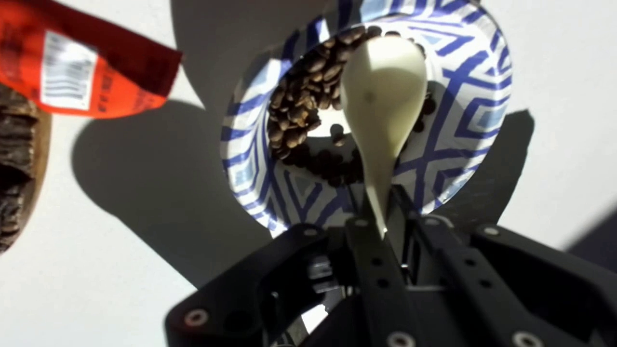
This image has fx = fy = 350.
Operator: For this image, determine the depth of the blue-patterned paper bowl located at (462, 121). A rough figure will do.
Robot: It's about 7 in away.
Operator: Seen from the camera, which is farther off, the red packet located at (116, 82) or the cream-coloured spoon located at (383, 91)?
Robot: The cream-coloured spoon is further away.
Operator: How far apart, point to point, are the blue-patterned paper bowl located at (462, 121) and the red packet located at (116, 82)? A rough figure will do.
Robot: 6 in or so.
Operator: Tell which is farther away: the spot at pixel (367, 68) or the spot at pixel (147, 52).
Robot: The spot at pixel (367, 68), I'd say.
Operator: What distance separates the spot at pixel (546, 21) from the camera? A rough figure will do.
Robot: 8 in, roughly.
Operator: Say how far the cream-coloured spoon located at (383, 91) is from the spot at pixel (147, 52). A rough figure will do.
Robot: My estimate is 4 in.
Operator: Is distance camera to the spot at pixel (523, 204) smaller than 30 in?
Robot: yes
